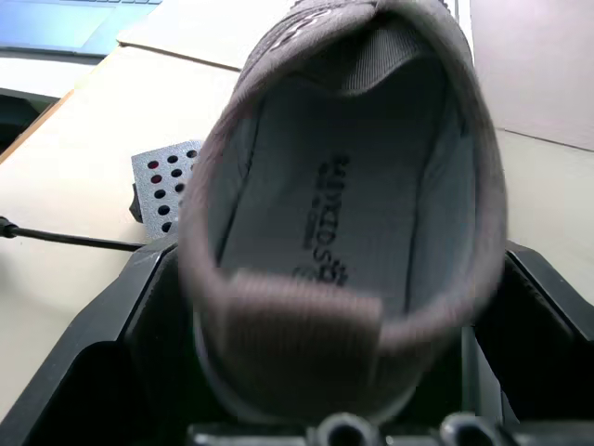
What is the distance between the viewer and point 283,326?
5.5 cm

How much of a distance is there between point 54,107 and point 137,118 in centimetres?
6.1

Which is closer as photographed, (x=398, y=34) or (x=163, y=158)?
(x=398, y=34)

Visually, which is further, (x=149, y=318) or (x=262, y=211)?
(x=262, y=211)

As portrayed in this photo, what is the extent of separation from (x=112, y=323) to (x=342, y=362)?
3.8 centimetres

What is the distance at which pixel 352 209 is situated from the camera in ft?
0.31

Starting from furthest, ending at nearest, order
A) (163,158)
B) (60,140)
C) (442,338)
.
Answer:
(60,140), (163,158), (442,338)

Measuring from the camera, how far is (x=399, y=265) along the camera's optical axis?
87mm

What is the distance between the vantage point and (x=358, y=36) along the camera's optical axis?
0.07 meters

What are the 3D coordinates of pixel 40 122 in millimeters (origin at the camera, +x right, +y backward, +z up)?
(-164, -232, 65)

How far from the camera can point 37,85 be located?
366mm

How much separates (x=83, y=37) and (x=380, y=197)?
442 mm

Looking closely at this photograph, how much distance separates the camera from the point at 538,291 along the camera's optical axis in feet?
0.22

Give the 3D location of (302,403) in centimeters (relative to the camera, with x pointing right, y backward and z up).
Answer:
(0.1, -6.7, -3.3)

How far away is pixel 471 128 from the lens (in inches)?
2.70

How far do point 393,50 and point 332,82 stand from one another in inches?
0.52

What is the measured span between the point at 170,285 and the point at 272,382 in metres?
0.03

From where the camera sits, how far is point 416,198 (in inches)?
3.61

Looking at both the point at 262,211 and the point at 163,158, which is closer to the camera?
the point at 262,211

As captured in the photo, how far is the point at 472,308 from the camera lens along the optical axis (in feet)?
0.20

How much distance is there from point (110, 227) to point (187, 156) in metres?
0.06

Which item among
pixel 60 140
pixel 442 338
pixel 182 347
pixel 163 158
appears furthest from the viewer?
pixel 60 140

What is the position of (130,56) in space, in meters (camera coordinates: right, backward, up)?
(-0.123, -0.269, 0.124)
